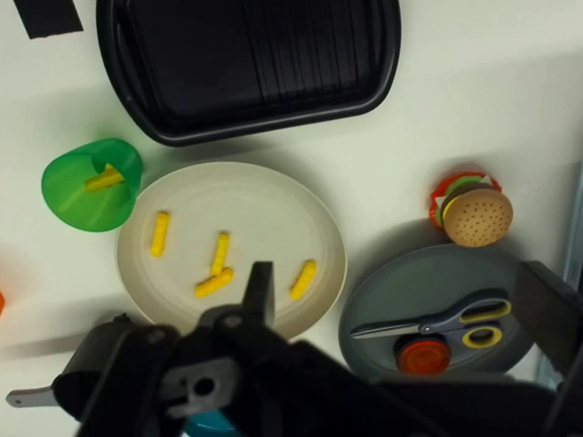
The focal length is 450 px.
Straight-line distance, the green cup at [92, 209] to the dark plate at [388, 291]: 34.2 cm.
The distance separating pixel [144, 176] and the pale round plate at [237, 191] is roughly 9.7 cm.
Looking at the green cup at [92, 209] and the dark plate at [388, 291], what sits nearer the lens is the green cup.
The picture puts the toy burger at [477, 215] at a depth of 43.2 cm.
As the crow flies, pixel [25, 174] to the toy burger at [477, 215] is 45.8 cm.
